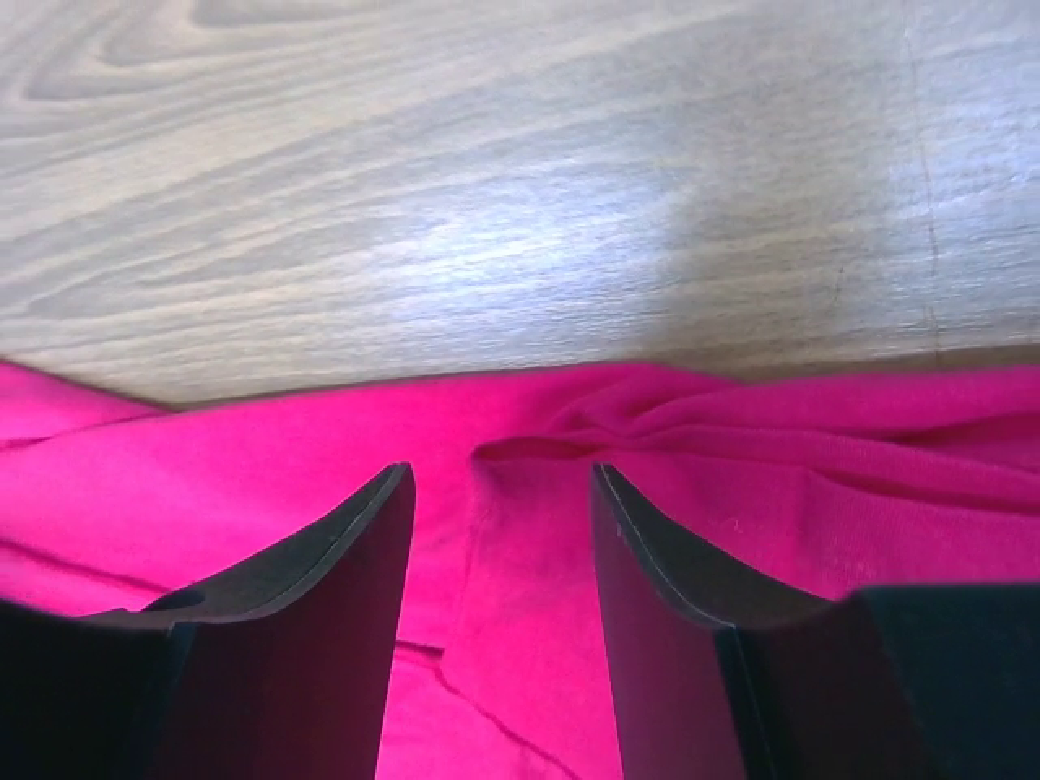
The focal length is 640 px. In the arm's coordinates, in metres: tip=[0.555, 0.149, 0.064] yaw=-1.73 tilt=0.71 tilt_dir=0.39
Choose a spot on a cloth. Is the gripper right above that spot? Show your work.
Cloth: pixel (839, 483)
Spot straight below the gripper: (552, 432)
Error right in the picture ~ 0.074 m
Error up in the picture ~ -0.002 m
Picture right, in the arm's axes = (cos(yaw), sin(yaw)) = (cos(-1.73), sin(-1.73)) = (-0.159, -0.987)
Picture up, in the arm's axes = (-sin(yaw), cos(yaw)) = (0.987, -0.159)
Move = error right * picture right + error up * picture up = 0.074 * (-0.159, -0.987) + (-0.002) * (0.987, -0.159) = (-0.014, -0.073) m
New position = tip + move = (0.555, 0.149) + (-0.014, -0.073) = (0.541, 0.076) m
Distance to move = sqrt((-0.014)**2 + (-0.073)**2) = 0.074 m
Lined up (within 0.02 m)? 0.074 >= 0.02, so no
